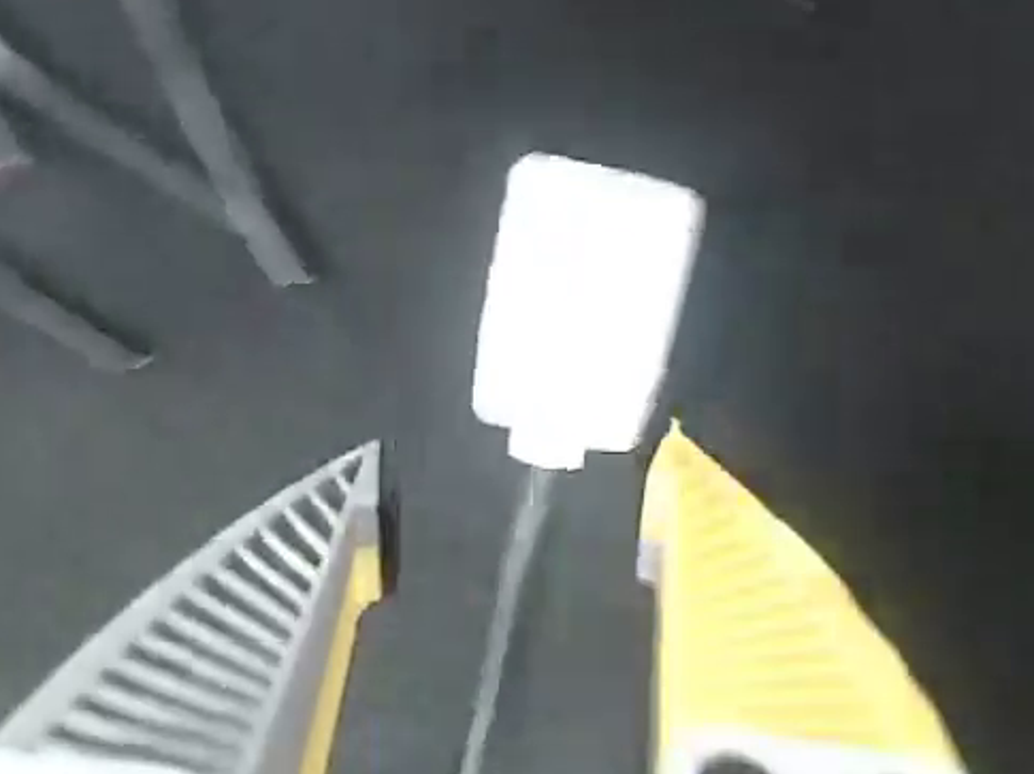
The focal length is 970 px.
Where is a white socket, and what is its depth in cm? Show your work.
Location: (589, 297)
Edge pixels: (547, 467), (611, 169)
Span in the image = √((611 − 547)² + (467 − 169)²) = 305 px
Actual span ≈ 5.1 cm
Depth = focal length × actual span / span in the image = 970 × 5.1 / 305 = 16.2 cm
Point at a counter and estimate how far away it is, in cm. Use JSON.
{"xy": [934, 79], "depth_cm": 17.6}
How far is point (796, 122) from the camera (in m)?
0.18
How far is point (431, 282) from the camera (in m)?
0.20
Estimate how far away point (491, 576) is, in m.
0.20
